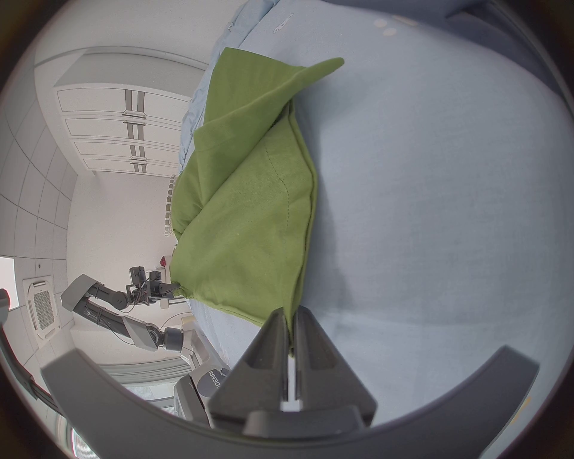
**Camera-to-point (x=331, y=285) range? Roughly is fine. Tell me briefly.**
About 80 millimetres.

**please estimate depth for point (x=208, y=272)
Roughly is fine. Tell me briefly.**
Approximately 218 millimetres.

**Give me the direct distance from point (x=211, y=176) to point (x=352, y=163). Roughly is fine. Tell me briefly.**
Close to 132 millimetres.

**How much distance separates the camera from point (x=340, y=116)? Roughly is fine. Answer in a sentence.**
Point (x=340, y=116) sits about 76 millimetres away.

**camera to point (x=352, y=163) distance pls
Roughly is fine. Tell me briefly.**
73 millimetres, roughly.

